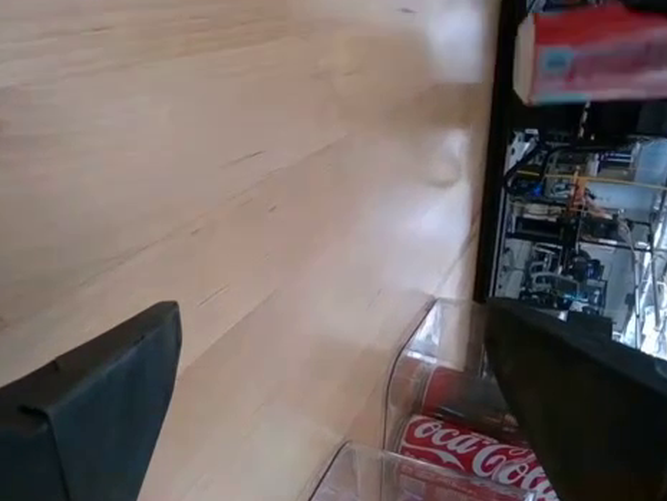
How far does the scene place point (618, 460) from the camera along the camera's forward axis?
0.076m

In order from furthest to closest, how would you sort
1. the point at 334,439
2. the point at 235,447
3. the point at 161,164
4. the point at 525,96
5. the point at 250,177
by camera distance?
the point at 525,96 > the point at 334,439 > the point at 235,447 > the point at 250,177 > the point at 161,164

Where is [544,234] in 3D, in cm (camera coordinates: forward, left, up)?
(438.7, -186.1, 14.3)

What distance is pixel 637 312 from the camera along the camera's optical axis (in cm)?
467.1

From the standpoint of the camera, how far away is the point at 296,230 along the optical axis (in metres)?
0.203

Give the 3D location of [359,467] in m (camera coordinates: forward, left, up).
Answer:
(0.330, -0.017, -0.152)

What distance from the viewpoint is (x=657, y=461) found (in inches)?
2.74

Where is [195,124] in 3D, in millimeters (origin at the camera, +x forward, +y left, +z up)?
(138, 42, 39)

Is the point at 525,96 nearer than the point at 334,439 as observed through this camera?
No

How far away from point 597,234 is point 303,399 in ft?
16.212

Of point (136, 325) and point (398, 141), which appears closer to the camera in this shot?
point (136, 325)

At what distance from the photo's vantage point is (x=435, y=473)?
0.359 m

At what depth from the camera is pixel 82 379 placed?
0.065m

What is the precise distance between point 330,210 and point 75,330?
140mm

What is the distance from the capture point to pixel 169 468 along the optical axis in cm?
15.3

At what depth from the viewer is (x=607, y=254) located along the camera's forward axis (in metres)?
4.627

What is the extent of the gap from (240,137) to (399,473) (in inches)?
12.36

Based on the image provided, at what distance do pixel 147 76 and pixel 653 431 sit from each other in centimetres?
12.8

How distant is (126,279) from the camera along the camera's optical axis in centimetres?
12.4

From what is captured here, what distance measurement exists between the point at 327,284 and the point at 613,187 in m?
4.966

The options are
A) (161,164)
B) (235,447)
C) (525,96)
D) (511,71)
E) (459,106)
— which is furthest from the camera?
(511,71)

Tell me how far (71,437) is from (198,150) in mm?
100

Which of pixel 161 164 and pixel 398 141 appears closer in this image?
pixel 161 164
